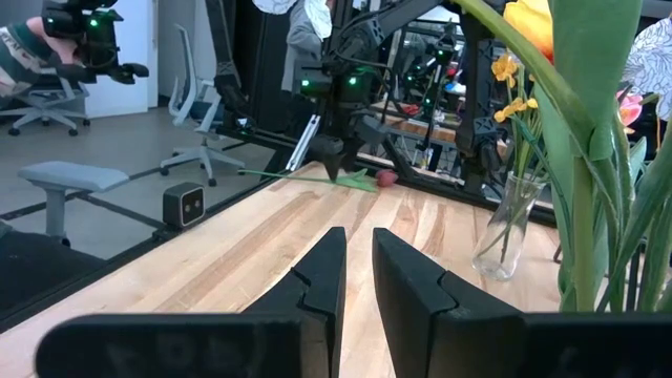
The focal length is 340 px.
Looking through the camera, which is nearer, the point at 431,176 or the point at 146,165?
the point at 431,176

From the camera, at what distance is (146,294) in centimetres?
32.1

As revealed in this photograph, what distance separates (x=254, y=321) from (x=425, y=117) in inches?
74.18

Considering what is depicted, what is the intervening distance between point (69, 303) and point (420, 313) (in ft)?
1.132

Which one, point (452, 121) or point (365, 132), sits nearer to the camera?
point (365, 132)

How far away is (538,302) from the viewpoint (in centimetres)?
43.1

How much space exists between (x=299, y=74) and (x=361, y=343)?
444mm

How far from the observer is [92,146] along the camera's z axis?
282.9cm

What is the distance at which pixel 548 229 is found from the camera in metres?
0.685

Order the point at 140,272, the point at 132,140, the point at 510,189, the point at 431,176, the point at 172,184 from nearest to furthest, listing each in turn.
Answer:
the point at 140,272, the point at 510,189, the point at 431,176, the point at 172,184, the point at 132,140

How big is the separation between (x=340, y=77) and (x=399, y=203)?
264mm

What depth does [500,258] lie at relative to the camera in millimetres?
465

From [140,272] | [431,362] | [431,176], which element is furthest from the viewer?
[431,176]

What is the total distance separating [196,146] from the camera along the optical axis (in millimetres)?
3009

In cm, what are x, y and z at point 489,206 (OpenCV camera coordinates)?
(33.3, 4.0, 72.2)

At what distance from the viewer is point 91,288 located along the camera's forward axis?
12.42 inches

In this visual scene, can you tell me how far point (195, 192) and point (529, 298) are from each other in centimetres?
45.2

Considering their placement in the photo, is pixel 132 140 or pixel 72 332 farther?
pixel 132 140

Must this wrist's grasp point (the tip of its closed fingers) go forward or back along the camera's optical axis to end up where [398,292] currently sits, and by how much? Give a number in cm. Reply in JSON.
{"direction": "back", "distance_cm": 2.9}

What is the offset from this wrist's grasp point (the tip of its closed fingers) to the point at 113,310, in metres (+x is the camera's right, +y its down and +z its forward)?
(-0.204, 0.090, 0.188)

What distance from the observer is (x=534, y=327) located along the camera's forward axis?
37 millimetres

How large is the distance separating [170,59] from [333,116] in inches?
148.13

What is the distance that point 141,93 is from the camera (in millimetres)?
3720

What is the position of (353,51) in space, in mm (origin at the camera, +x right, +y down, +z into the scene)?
(33, -226, 568)

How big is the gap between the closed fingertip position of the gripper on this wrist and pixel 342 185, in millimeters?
592

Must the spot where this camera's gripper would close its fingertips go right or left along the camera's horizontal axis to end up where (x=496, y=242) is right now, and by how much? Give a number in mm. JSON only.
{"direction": "right", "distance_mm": 215}

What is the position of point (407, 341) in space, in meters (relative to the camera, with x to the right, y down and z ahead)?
(0.016, 0.034, 0.075)
